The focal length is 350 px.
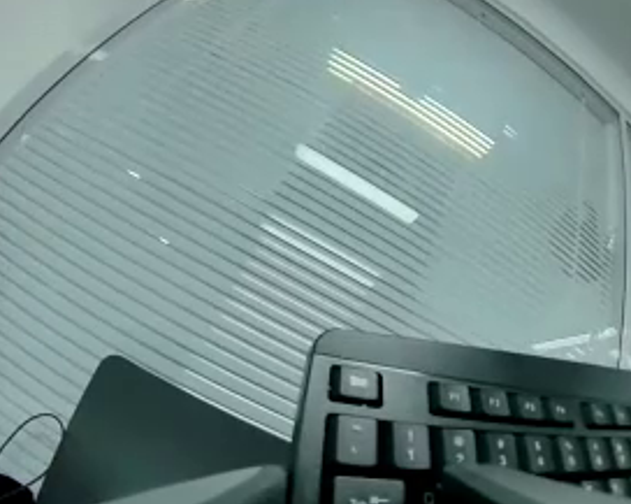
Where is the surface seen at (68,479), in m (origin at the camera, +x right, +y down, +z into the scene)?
(-0.297, 0.250, 0.316)

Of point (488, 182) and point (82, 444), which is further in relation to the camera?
point (488, 182)

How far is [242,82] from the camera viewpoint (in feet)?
2.046

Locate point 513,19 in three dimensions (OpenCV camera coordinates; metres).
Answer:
(0.628, -0.800, 0.966)

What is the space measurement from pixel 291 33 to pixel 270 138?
0.300 m

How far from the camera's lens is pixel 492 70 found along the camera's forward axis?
86.9 cm

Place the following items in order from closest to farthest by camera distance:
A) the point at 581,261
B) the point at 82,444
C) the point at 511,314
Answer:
1. the point at 82,444
2. the point at 511,314
3. the point at 581,261

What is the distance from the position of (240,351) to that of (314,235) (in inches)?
8.15

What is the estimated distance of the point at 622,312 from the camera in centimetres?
62.9

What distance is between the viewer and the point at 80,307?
424 mm

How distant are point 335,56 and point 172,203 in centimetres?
46.8

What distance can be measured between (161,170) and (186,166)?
0.039 metres

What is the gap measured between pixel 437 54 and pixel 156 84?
2.175 ft

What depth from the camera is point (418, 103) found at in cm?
72.3

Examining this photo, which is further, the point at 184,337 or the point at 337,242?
the point at 337,242

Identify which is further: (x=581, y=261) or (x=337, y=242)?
(x=581, y=261)

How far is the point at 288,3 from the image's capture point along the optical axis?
0.750 meters

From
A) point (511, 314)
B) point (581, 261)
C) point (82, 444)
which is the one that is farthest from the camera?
point (581, 261)

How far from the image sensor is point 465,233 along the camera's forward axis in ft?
2.031

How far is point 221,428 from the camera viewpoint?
37.6 cm

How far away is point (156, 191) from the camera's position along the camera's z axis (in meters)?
0.508

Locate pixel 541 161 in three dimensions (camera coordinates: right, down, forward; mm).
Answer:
(562, -246, 773)

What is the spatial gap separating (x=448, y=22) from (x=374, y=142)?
609mm
